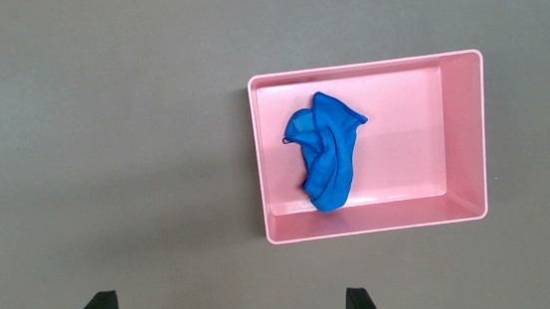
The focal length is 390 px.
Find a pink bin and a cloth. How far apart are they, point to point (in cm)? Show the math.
Pink bin: at (469, 136), depth ≈ 56.0 cm
Cloth: at (327, 156), depth ≈ 60.2 cm
Gap across the image ≈ 20.3 cm
Depth gap = 60.2 − 56.0 = 4.2 cm
Straight-line distance = √(gap across the image² + depth gap²) = √(20.3² + 4.2²) = 20.7 cm
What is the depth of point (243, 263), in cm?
66.2
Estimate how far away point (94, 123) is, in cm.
62.4
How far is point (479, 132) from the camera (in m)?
0.536
